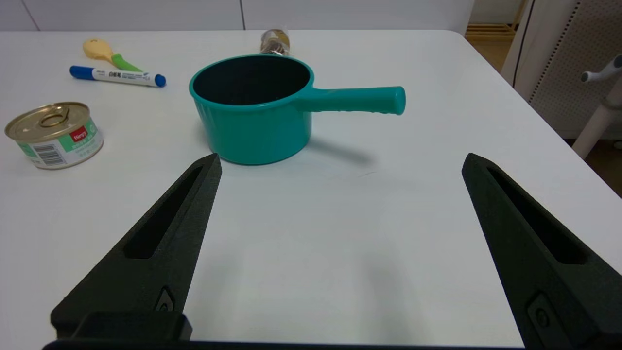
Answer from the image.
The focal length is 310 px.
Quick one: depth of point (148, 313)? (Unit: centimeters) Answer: 6.6 centimeters.
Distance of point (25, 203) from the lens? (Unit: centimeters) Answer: 27.6 centimeters.
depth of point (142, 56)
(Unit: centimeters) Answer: 51.6 centimeters.
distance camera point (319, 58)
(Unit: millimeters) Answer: 505 millimeters.
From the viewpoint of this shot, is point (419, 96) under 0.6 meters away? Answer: Yep.
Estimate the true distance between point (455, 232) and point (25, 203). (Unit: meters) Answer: 0.371 meters.
